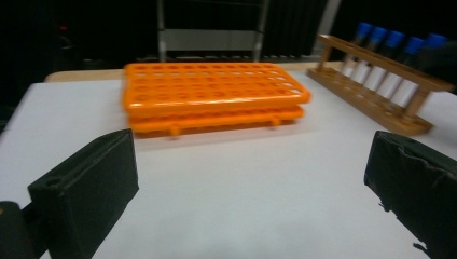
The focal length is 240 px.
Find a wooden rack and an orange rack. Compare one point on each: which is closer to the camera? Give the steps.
Wooden rack: pixel (399, 119), depth ≈ 36.5 cm
Orange rack: pixel (183, 95), depth ≈ 28.3 cm
Comparison: 28.3 < 36.5
Answer: orange rack
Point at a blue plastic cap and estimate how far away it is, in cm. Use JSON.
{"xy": [437, 40], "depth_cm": 30.8}
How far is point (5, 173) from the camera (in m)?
0.219
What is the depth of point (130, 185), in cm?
8.4
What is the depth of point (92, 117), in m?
0.307
